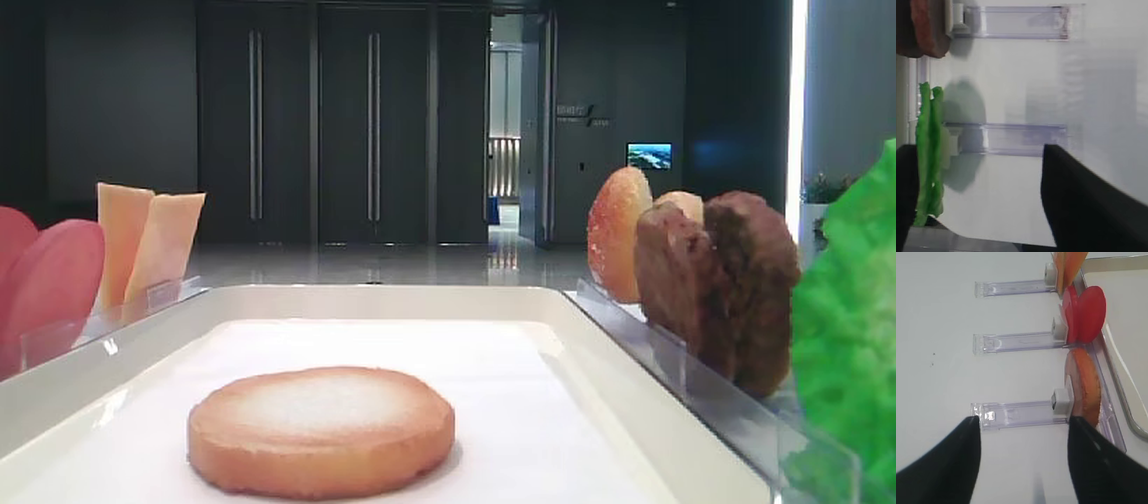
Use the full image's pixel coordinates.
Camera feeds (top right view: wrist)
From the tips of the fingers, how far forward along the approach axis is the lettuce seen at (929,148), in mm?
104 millimetres
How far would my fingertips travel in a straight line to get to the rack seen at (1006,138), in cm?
20.9 centimetres
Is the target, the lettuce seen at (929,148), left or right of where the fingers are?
Left
